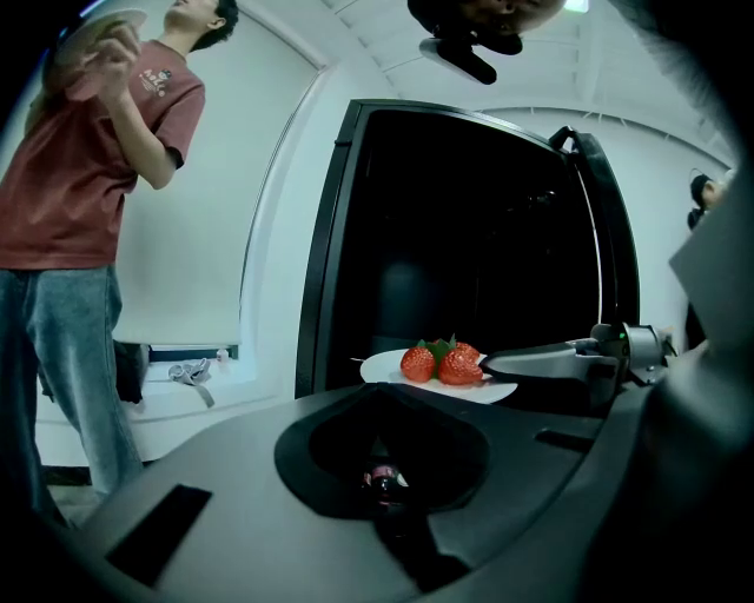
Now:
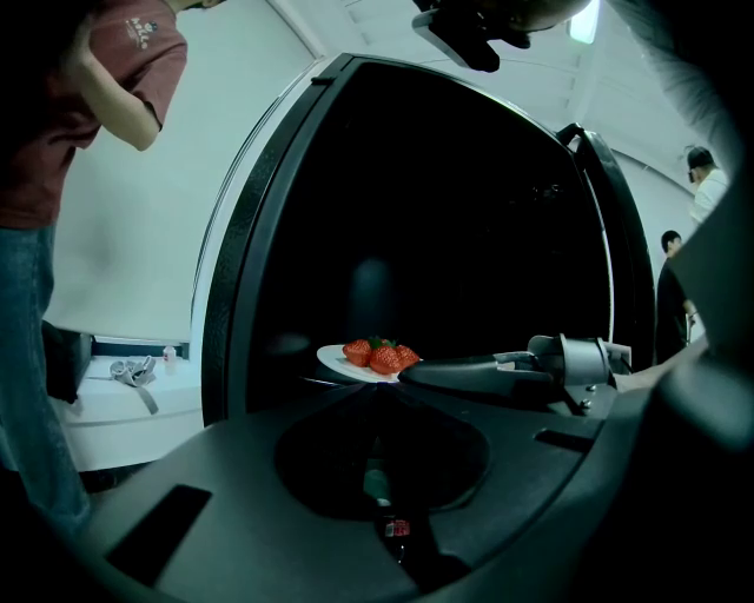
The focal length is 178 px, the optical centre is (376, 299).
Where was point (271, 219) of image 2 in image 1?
[336, 264]
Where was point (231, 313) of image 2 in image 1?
[318, 319]
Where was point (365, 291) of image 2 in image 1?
[394, 292]
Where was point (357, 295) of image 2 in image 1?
[387, 295]
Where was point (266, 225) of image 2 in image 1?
[333, 268]
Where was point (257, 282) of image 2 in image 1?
[333, 301]
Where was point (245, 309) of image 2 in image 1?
[327, 316]
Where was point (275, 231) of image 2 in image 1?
[339, 271]
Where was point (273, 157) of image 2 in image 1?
[327, 219]
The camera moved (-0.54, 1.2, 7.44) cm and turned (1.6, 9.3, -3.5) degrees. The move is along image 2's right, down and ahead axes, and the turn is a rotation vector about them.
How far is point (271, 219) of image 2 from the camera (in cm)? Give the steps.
Match in image 1: (336, 264)
Lens distortion: too large to triangulate
Estimated depth ≈ 8.5 cm
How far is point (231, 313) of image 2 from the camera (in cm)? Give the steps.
Match in image 1: (318, 319)
Lens distortion: too large to triangulate
Estimated depth ≈ 8.0 cm
